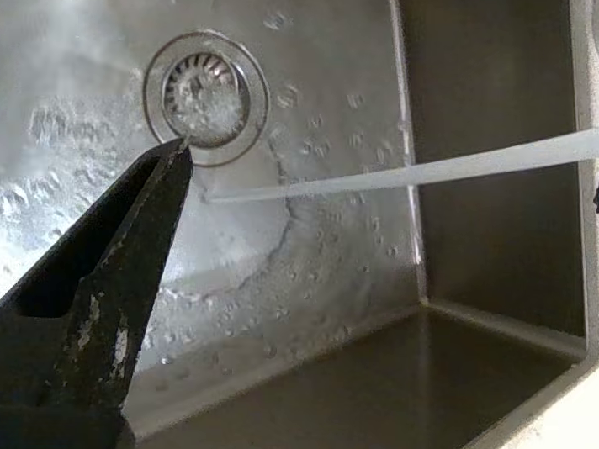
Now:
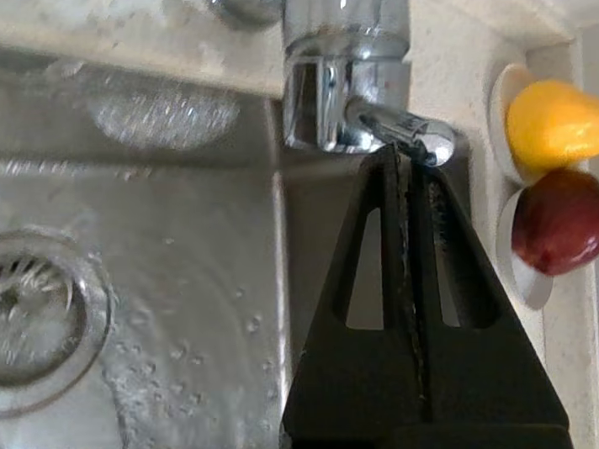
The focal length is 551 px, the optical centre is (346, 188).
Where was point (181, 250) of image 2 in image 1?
[315, 52]
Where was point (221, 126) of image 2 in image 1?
out of view
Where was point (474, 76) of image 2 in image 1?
out of view
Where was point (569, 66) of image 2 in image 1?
out of view
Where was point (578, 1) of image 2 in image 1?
out of view
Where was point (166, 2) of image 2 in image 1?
out of view
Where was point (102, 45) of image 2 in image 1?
out of view
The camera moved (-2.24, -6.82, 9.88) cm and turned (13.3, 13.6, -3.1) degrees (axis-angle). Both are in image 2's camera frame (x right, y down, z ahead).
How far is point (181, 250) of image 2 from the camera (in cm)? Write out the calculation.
In image 1: (315, 52)
Lens distortion: small
Corrected for the turn = (315, 52) rotated by (-13.3, -13.6, 3.1) degrees = (186, 175)
Parallax in y = 175 − 250 = -75 px
Pixels from centre = 175 − 188 = -13 px
Depth = (focal length × move down − pixels from centre × move ahead) ÷ parallax = (551 × (-6.82) − (-13) × 9.88) ÷ (-75) = (-3757.82 − (-128.44)) ÷ (-75) = -3629.38 ÷ (-75) = 48.4 cm
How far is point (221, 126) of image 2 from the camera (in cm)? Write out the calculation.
In image 1: out of view, so can't triangulate
Depth ≈ 32.3 cm
